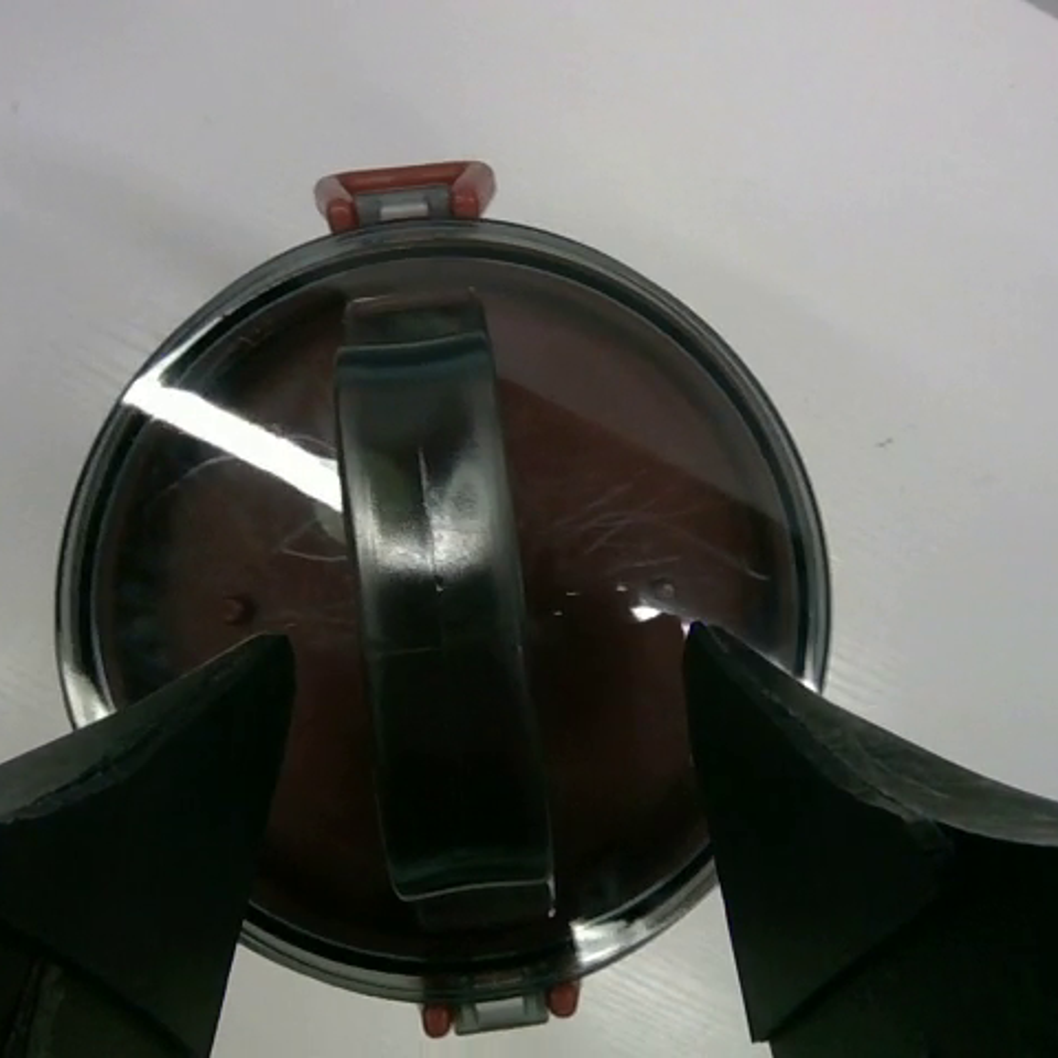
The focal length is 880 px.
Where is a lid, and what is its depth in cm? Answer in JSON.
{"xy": [441, 452], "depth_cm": 12.5}
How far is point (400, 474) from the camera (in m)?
0.124
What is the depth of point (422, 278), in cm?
16.3
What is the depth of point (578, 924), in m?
0.158
